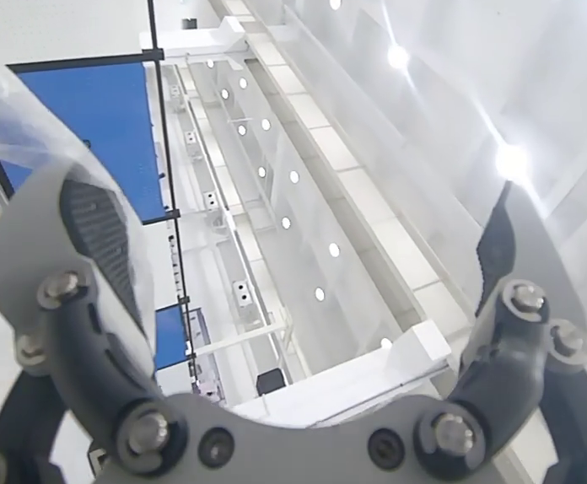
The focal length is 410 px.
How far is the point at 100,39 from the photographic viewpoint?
206.4 cm

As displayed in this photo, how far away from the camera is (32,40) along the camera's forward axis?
6.378 ft

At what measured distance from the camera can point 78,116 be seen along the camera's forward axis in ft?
7.826

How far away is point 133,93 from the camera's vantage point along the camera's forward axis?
2.397 metres

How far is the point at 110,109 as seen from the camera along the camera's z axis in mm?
2418

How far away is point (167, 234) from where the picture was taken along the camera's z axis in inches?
140.30

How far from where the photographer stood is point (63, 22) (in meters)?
1.925

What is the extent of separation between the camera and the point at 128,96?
94.43 inches

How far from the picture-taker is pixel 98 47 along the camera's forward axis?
2098mm
